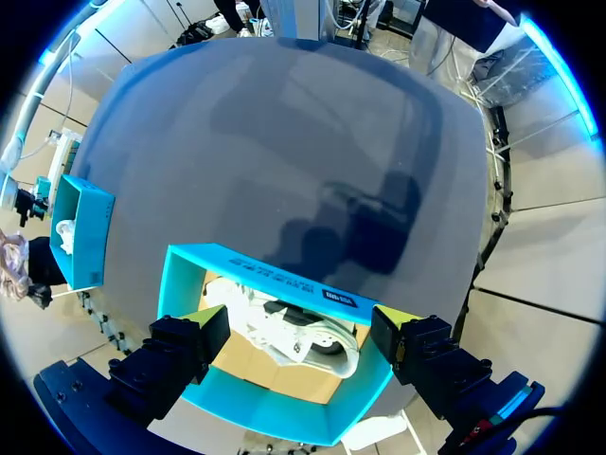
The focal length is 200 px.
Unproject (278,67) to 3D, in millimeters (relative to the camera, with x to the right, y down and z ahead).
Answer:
(-60, -434, 396)

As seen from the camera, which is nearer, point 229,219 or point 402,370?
point 402,370

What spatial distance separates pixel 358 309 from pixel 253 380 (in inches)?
12.45

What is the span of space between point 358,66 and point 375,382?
2.314 feet

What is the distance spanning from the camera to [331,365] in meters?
0.27

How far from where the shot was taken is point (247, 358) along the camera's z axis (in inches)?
14.38

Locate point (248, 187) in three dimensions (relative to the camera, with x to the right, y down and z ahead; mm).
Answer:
(-106, -90, 385)

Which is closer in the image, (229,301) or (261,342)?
(261,342)

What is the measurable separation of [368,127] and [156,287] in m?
0.62

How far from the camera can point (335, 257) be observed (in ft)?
1.22

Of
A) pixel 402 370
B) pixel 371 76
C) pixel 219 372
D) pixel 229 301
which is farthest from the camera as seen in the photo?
pixel 371 76

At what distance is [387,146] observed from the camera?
0.38 meters

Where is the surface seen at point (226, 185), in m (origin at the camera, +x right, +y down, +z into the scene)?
(-0.155, -0.097, 0.388)

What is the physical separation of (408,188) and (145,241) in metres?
0.63

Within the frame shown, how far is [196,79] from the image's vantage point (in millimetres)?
409

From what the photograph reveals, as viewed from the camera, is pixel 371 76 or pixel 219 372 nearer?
pixel 219 372

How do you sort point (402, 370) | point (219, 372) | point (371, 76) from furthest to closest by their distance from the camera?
point (371, 76) → point (219, 372) → point (402, 370)

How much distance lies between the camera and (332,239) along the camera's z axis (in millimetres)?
373

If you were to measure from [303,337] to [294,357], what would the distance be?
35mm

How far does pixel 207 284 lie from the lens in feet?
1.06

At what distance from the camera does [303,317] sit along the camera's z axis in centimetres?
30.1

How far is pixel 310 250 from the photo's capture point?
1.229ft

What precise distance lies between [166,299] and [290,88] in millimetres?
505
